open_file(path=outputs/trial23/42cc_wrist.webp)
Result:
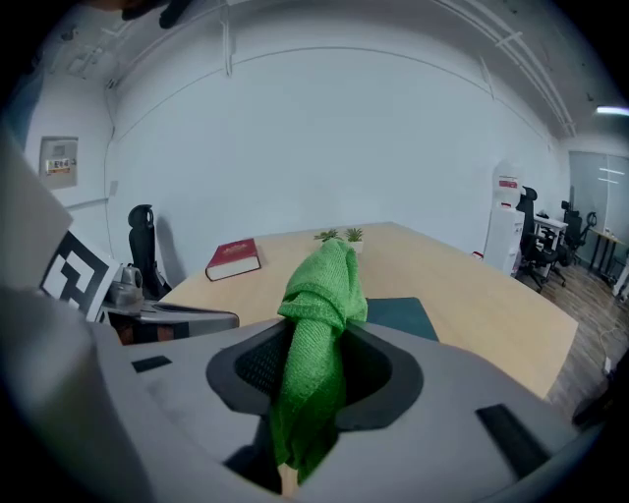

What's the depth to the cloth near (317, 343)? 7.3 centimeters
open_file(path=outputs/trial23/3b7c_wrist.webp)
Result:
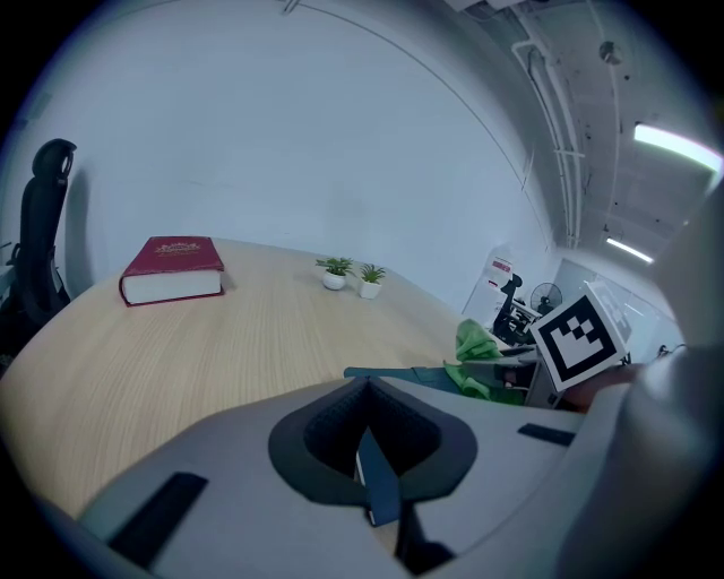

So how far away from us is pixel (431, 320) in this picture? 45.6 centimeters
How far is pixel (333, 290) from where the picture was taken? 43.8 centimeters
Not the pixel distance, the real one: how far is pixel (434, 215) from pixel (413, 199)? 21.8 centimeters
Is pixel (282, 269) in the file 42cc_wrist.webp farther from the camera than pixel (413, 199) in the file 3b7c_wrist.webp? no
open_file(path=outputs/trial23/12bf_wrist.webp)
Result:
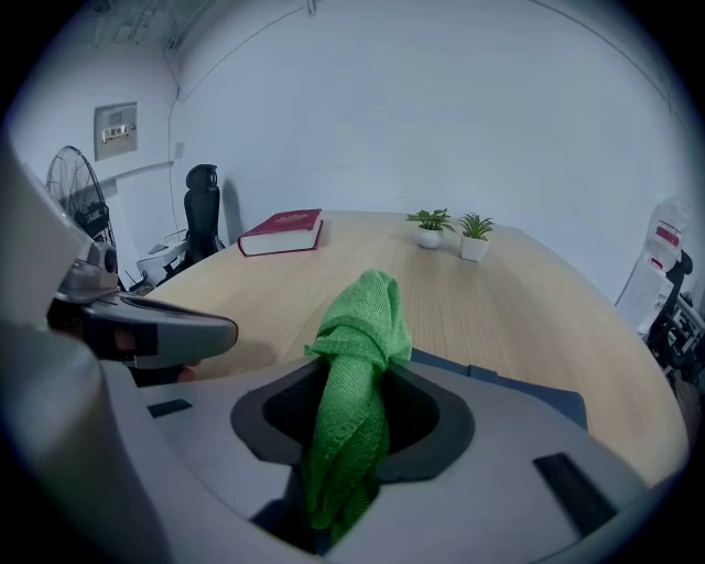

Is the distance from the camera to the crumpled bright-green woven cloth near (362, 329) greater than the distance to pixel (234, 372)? no
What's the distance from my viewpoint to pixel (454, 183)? 61.6 centimeters
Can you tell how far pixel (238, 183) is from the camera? 101.6 centimeters
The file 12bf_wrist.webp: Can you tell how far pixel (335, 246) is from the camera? 37.5 centimeters
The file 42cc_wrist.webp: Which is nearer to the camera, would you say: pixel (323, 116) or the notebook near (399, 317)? the notebook near (399, 317)
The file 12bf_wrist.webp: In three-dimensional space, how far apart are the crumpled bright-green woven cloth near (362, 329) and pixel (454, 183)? 81.6 centimeters
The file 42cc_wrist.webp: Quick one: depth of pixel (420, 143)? 81.3 centimeters
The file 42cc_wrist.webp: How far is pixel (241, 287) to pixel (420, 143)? 135.0 centimeters
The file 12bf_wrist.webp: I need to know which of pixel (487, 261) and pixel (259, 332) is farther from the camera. pixel (487, 261)
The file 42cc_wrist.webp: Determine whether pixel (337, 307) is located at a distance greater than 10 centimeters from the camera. no
